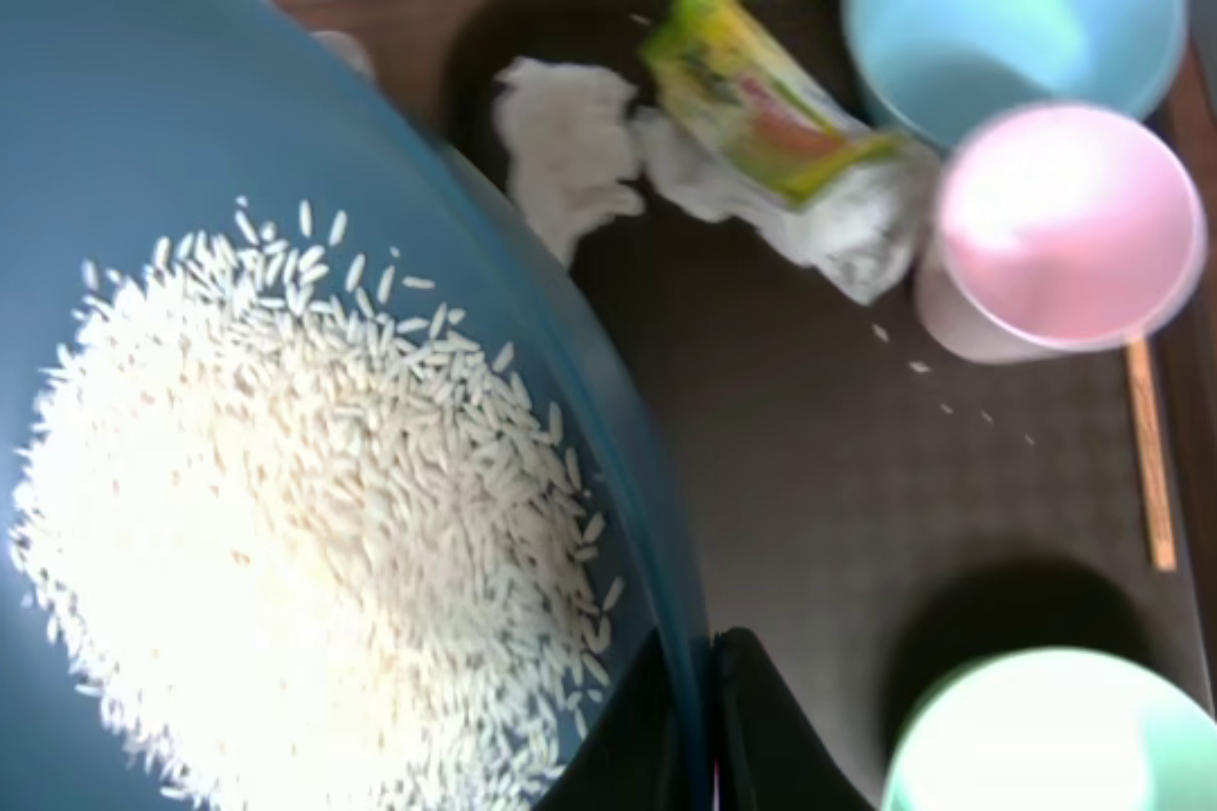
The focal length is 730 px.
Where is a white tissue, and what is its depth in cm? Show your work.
Pixel: (560, 111)
Edge pixels: (561, 63), (575, 247)
Apparent size = sqrt((575 - 561)**2 + (247 - 63)**2) = 185 px
Physical size ~ 7.3 cm
Distance from the camera = focal length * physical size / apparent size = 730 * 7.3 / 185 = 28.8 cm
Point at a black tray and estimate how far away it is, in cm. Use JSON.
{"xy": [925, 537], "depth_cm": 29.2}
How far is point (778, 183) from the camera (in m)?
0.262
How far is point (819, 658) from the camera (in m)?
0.290
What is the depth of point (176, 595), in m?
0.157
